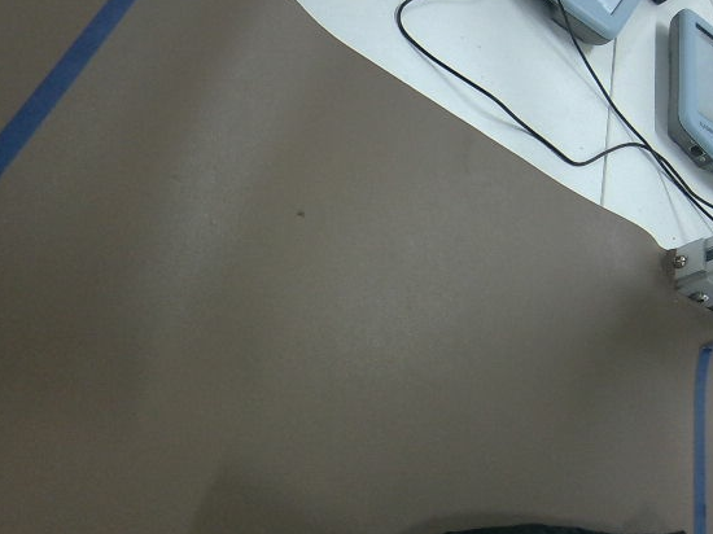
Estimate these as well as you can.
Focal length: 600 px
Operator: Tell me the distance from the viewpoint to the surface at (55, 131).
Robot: Approximately 24.8 cm
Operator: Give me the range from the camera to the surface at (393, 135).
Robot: Approximately 33.8 cm
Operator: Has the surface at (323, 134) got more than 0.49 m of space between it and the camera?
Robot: No
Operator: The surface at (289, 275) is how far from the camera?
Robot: Approximately 27.6 cm
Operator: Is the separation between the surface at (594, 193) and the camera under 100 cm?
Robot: Yes
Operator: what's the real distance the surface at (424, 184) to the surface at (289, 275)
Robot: Approximately 10.3 cm
